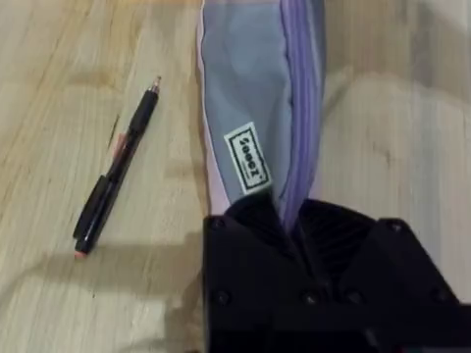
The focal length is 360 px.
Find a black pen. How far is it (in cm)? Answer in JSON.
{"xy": [114, 174], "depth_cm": 25.1}
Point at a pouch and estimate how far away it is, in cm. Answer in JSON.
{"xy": [254, 108], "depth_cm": 19.9}
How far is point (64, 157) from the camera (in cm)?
25.9
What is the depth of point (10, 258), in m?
0.23
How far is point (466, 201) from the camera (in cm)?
26.7
